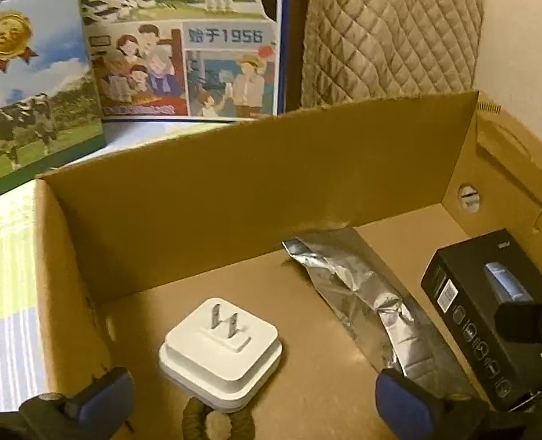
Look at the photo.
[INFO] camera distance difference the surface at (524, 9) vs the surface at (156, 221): 31.7 cm
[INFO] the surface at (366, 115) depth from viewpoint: 28.6 cm
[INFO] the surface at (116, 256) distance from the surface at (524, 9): 73.8 cm
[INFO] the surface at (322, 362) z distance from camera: 28.2 cm
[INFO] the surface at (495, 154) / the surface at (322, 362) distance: 21.3 cm
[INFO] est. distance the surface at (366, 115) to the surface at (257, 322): 15.6 cm
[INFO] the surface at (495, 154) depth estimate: 31.3 cm
